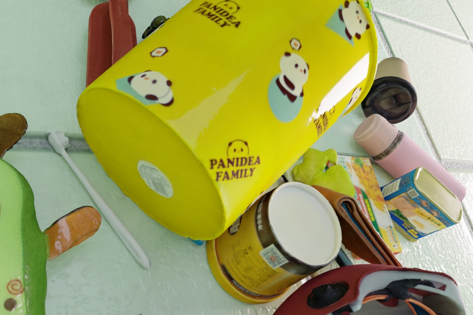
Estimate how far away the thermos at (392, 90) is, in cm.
77.8
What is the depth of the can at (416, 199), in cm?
65.5
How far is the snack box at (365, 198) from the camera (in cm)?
63.6
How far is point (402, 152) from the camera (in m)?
0.69
